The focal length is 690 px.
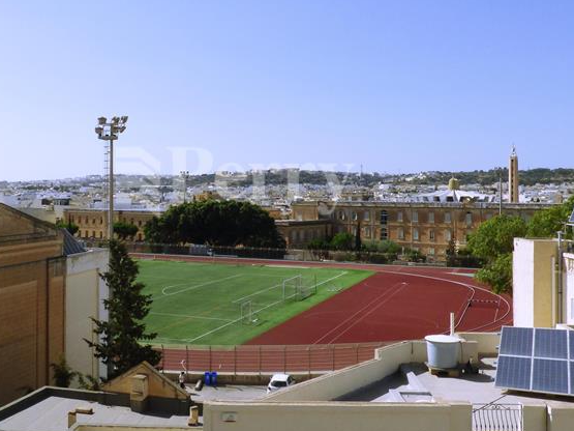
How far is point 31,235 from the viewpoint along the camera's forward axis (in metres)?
25.7

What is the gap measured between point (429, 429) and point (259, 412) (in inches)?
103

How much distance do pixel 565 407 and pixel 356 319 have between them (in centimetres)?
3833

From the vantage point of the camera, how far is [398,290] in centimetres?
6265

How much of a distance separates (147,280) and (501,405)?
2212 inches

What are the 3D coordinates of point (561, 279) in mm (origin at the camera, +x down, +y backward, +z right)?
(1605, -18382, 6949)

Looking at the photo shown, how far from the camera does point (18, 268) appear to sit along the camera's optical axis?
24.8m

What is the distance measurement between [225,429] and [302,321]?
36631mm

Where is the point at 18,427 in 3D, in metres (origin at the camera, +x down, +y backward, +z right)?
(5.45, -17.71, -6.94)

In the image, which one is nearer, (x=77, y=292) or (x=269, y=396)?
(x=269, y=396)

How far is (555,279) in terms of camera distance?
60.7 feet

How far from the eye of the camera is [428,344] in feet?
50.4

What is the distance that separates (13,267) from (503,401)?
18.1 metres

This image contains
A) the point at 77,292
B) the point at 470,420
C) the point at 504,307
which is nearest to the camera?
the point at 470,420

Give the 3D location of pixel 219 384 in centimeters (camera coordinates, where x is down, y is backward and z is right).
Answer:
(767, -3179, -309)

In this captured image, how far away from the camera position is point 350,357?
118 ft

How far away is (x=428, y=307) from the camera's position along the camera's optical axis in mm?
55033

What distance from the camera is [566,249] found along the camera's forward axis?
66.9ft

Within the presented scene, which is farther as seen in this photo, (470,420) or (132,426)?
(132,426)

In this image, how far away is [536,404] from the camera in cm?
1172

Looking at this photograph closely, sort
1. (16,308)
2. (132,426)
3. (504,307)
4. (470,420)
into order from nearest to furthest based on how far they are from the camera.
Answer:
(470,420) < (132,426) < (16,308) < (504,307)

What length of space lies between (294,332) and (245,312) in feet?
22.6

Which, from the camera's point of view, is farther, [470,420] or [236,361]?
[236,361]
